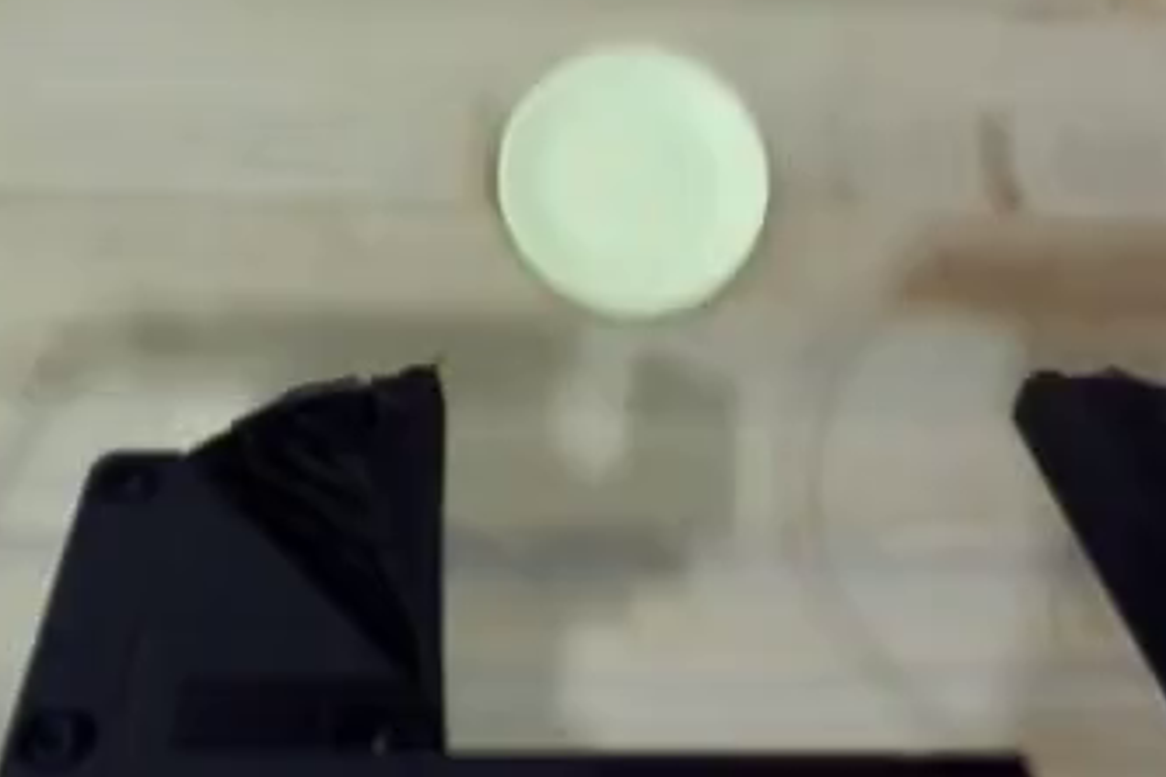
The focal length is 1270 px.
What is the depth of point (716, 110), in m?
0.546
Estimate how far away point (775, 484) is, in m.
0.540
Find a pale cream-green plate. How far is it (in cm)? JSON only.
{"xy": [632, 173], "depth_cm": 54.2}
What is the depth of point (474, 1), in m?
0.545
